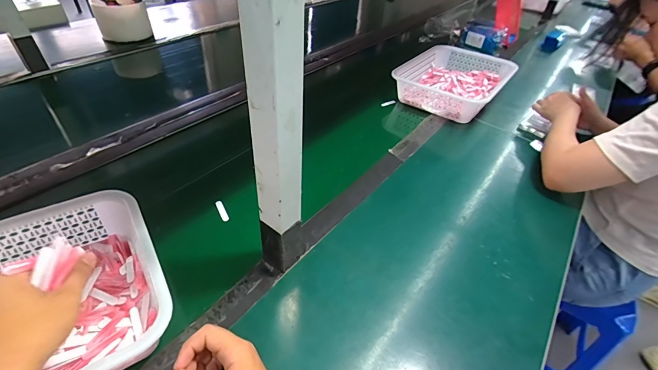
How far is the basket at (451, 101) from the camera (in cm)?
98.3
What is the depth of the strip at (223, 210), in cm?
59.1
